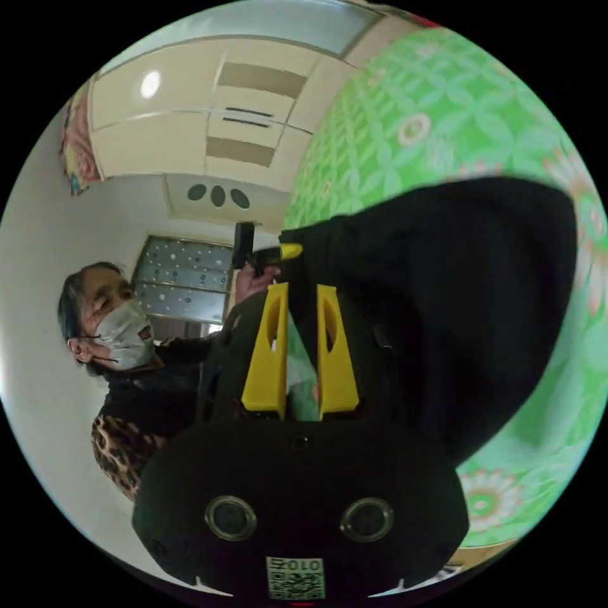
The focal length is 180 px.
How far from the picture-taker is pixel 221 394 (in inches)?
2.43

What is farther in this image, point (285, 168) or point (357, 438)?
point (285, 168)

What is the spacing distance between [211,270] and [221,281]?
0.22 m

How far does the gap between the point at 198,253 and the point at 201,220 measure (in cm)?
47.3

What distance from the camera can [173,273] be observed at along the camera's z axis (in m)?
2.00

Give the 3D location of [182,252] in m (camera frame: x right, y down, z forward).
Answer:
(-1.735, -0.830, 2.101)

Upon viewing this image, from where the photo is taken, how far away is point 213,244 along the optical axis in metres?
2.27

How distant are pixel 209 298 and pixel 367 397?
7.953 feet

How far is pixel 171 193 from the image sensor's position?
154.3 centimetres

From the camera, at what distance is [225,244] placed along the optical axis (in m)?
2.33

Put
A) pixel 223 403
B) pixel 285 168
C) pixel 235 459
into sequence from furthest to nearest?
1. pixel 285 168
2. pixel 223 403
3. pixel 235 459

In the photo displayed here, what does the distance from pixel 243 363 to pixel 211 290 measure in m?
2.42

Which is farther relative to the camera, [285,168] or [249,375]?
[285,168]

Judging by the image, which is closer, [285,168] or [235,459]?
[235,459]

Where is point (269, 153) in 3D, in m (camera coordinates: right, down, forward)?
(-0.199, -0.924, 0.787)

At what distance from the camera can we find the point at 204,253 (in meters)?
2.21

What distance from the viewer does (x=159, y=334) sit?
5.800 ft

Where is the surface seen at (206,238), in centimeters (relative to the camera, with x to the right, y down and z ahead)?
(-142.6, -106.2, 225.8)

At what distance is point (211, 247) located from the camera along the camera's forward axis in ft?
7.39

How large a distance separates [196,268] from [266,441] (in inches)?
103.21

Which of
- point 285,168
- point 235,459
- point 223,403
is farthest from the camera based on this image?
point 285,168

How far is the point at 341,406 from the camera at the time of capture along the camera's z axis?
2.37 inches
